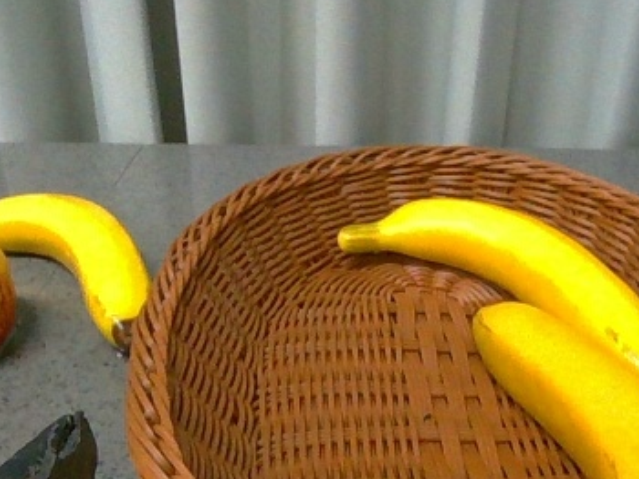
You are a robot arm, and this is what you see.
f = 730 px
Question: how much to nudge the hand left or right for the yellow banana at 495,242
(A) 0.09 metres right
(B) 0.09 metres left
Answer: A

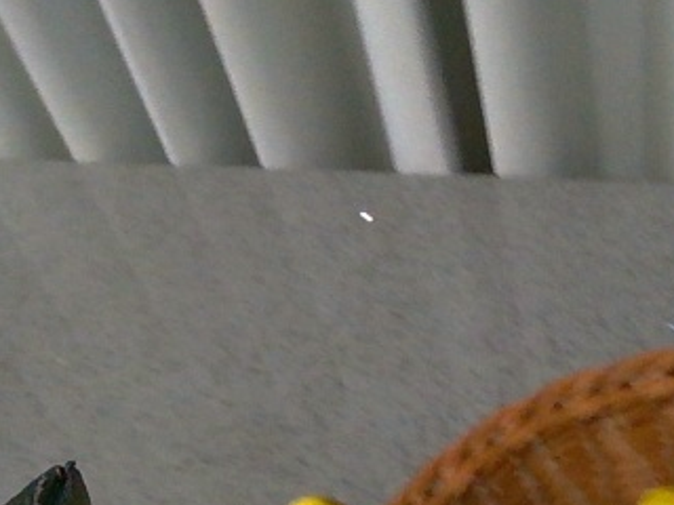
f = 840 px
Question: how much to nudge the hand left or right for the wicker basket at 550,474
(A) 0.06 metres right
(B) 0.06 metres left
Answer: A

